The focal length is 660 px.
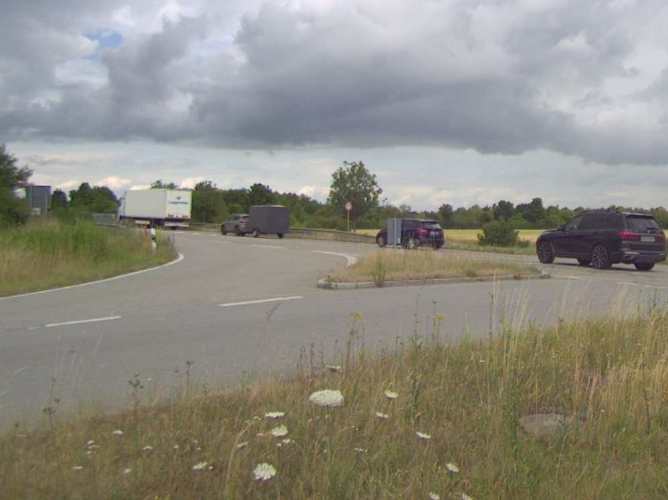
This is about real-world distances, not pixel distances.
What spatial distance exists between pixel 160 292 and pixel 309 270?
436 centimetres

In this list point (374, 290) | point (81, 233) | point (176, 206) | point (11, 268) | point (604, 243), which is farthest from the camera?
point (176, 206)

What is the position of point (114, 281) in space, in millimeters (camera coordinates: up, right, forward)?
(-598, -4563, 14846)

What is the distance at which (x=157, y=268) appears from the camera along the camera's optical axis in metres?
17.6

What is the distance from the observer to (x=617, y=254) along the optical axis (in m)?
19.1

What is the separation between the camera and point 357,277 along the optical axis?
44.0 ft

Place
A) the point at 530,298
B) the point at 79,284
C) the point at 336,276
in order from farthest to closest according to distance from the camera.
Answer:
the point at 79,284 > the point at 336,276 > the point at 530,298

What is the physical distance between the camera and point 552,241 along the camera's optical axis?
22.2m

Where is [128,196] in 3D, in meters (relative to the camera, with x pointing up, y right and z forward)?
(5.83, -22.13, 76.06)

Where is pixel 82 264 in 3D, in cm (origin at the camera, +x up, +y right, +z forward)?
(-33, -703, 2004)

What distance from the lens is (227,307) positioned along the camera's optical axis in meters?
10.5

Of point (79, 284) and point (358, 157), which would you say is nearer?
point (79, 284)

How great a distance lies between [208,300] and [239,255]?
1065 cm

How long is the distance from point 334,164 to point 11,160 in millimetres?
26705

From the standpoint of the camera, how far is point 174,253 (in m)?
23.4

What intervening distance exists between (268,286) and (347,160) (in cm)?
4525

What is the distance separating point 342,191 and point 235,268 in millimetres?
30772

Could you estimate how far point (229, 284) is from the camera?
44.1 ft

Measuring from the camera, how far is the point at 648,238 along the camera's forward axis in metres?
18.5

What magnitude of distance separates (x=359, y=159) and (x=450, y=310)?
4882 centimetres

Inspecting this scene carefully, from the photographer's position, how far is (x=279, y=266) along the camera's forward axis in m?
17.4

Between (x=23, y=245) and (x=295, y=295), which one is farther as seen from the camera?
(x=23, y=245)

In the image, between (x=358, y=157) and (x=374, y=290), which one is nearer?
(x=374, y=290)
